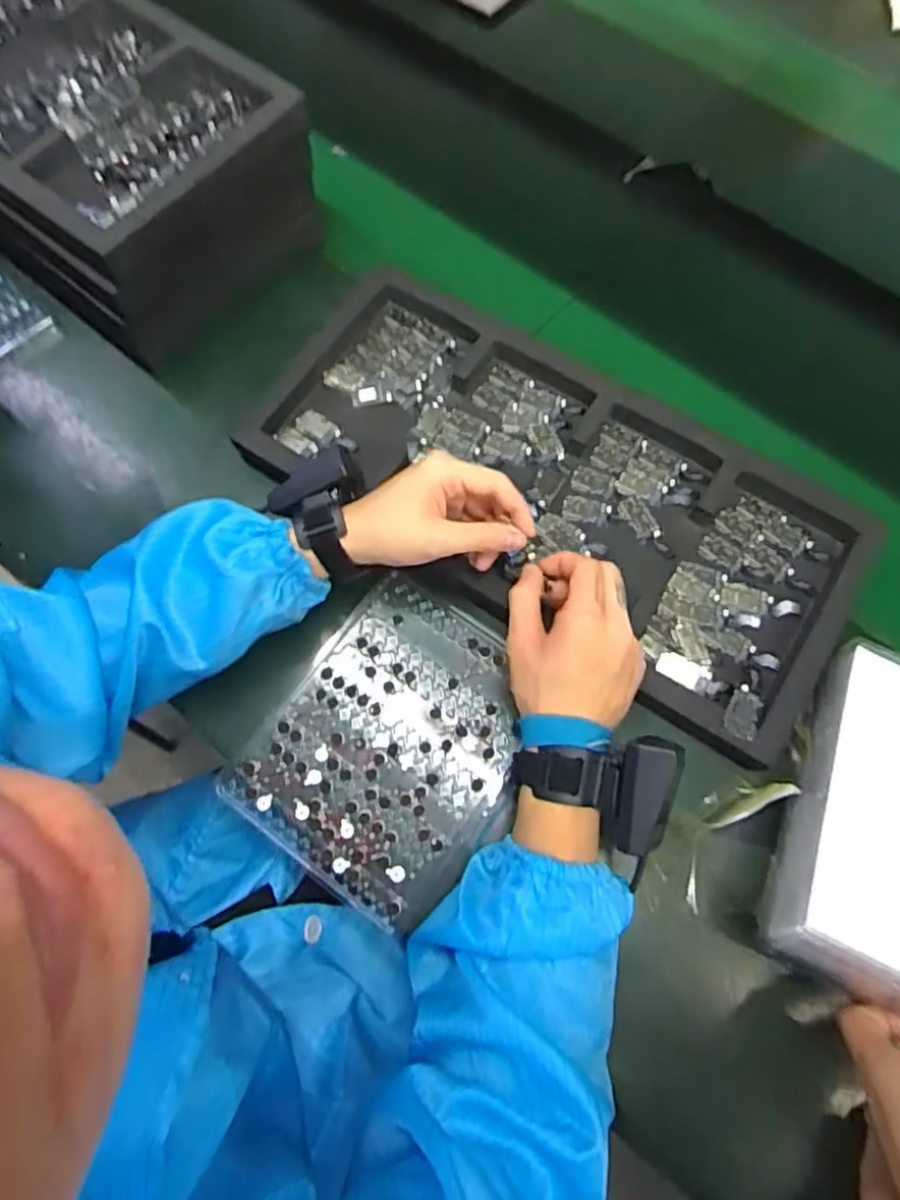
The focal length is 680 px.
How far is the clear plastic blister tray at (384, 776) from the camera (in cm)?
51.2
